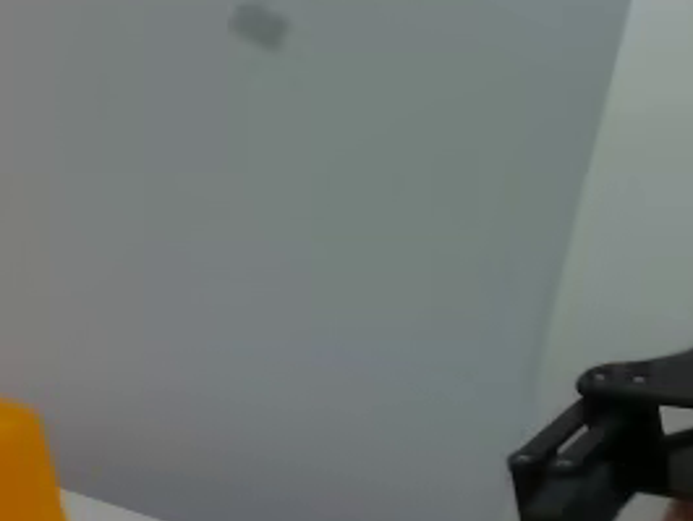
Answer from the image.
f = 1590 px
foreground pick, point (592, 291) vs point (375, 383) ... point (375, 383)
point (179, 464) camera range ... 91.6 cm
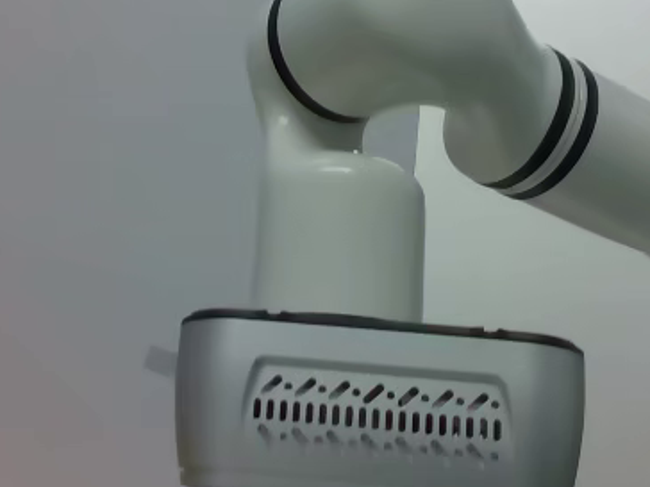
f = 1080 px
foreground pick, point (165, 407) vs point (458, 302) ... point (165, 407)
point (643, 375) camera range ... 260.0 cm
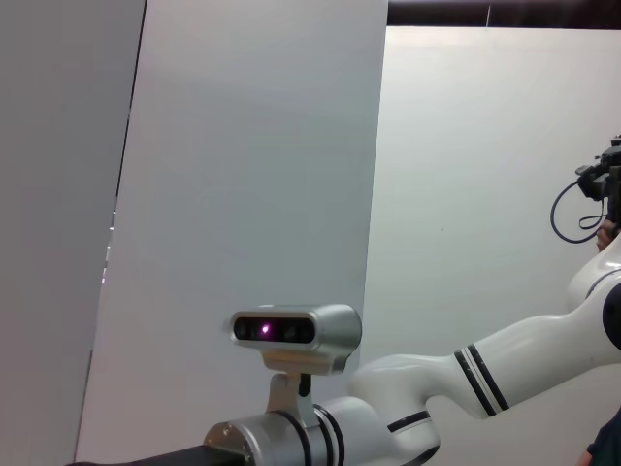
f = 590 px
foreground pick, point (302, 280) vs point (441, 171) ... point (302, 280)
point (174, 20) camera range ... 95.1 cm
